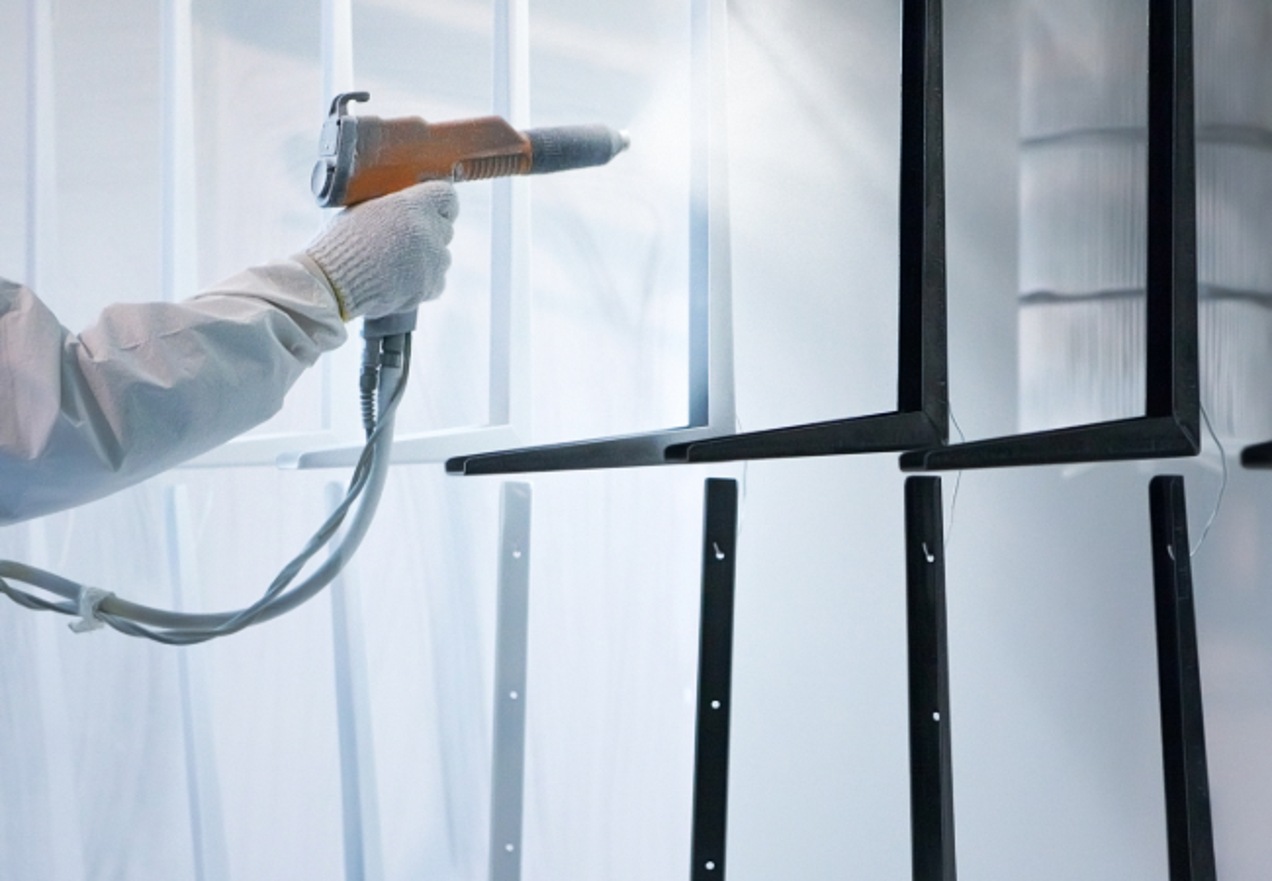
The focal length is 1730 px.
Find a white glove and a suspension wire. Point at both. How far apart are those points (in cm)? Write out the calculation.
White glove: pixel (388, 251), depth: about 165.7 cm
Suspension wire: pixel (1222, 484), depth: about 168.1 cm
Difference in the image plane: about 83.5 cm
Depth difference = 168.1 - 165.7 = 2.4 cm
Total distance = sqrt(difference in the image plane^2 + depth difference^2) = sqrt(83.5^2 + 2.4^2) = 83.5 cm
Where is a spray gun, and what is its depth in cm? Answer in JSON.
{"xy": [431, 159], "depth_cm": 174.4}
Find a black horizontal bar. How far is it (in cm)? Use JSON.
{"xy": [1061, 445], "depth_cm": 151.0}
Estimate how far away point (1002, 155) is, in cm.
184.7
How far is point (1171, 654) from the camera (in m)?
1.58
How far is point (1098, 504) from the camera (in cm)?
182.3
